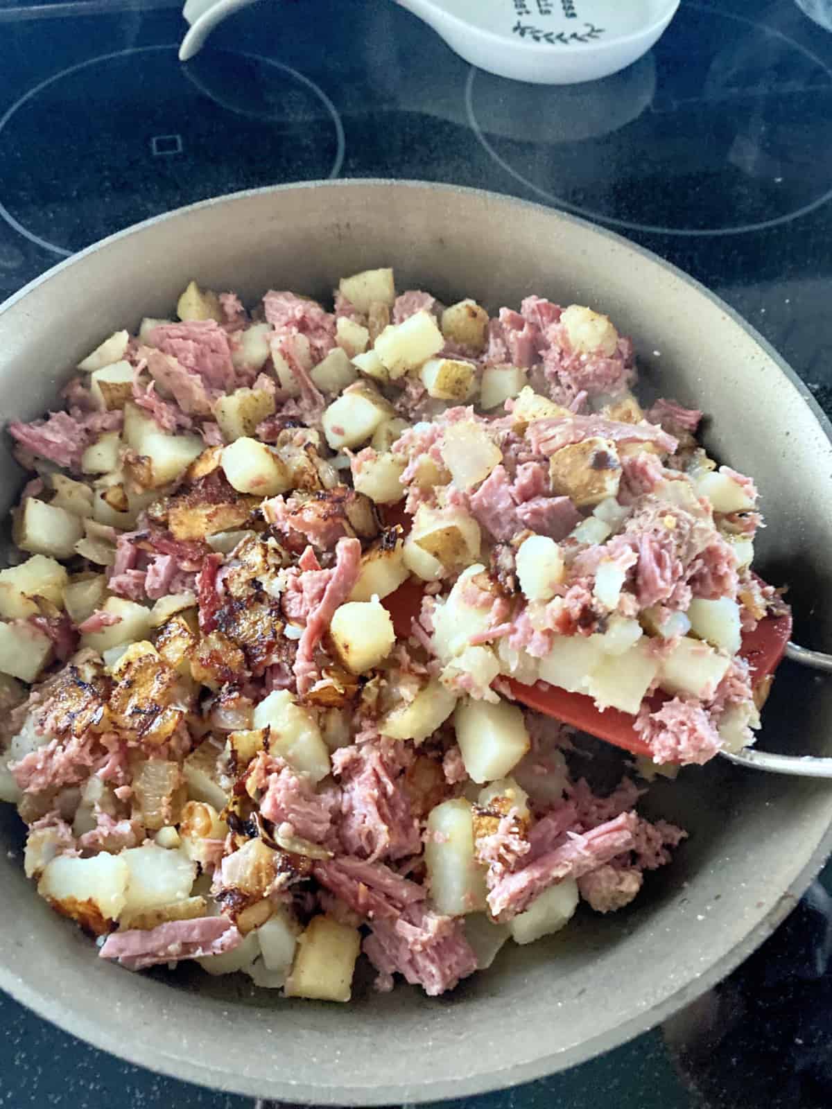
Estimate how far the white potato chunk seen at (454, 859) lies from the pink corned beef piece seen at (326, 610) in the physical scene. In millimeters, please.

Roughly 88 millimeters.

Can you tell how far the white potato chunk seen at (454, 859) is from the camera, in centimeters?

It's about 45.8 centimeters away.

